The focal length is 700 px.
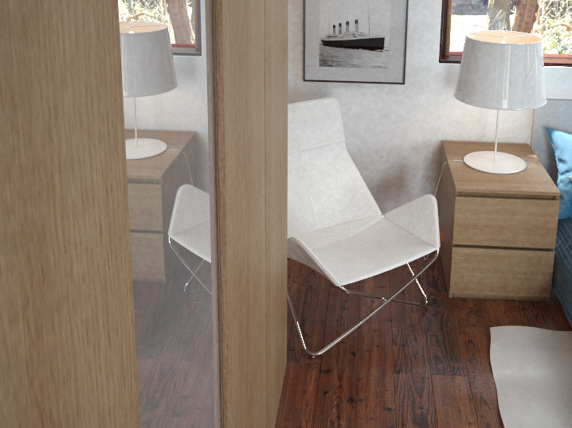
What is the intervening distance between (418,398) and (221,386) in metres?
1.41

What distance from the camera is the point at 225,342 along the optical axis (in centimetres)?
129

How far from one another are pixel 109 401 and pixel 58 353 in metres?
0.14

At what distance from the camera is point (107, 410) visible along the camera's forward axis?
70 cm

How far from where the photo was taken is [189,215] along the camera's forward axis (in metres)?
1.00

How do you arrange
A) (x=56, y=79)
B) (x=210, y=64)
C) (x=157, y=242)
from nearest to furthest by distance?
1. (x=56, y=79)
2. (x=157, y=242)
3. (x=210, y=64)

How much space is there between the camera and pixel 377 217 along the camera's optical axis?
3.13m

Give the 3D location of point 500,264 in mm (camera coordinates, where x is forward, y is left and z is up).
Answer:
(3010, -910, -211)

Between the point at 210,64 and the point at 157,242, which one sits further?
the point at 210,64

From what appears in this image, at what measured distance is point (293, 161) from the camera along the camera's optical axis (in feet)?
10.1

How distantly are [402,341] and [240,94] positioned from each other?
183 centimetres

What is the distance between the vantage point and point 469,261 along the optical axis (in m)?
3.02

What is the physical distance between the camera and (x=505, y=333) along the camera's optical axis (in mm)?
2842

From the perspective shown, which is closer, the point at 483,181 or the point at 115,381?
the point at 115,381

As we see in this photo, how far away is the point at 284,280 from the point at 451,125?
64.8 inches

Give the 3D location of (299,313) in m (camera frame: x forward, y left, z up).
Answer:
(3.04, -0.06, -0.40)

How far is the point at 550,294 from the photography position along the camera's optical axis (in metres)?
3.04

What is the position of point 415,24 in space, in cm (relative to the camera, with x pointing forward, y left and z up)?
(323, -62, 90)

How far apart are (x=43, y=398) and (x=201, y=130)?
54 centimetres

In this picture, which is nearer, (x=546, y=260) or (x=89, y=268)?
(x=89, y=268)

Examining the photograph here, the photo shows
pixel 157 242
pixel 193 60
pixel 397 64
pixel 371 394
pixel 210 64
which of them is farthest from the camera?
pixel 397 64

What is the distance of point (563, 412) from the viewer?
2446mm

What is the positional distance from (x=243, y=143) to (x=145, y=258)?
1.75ft
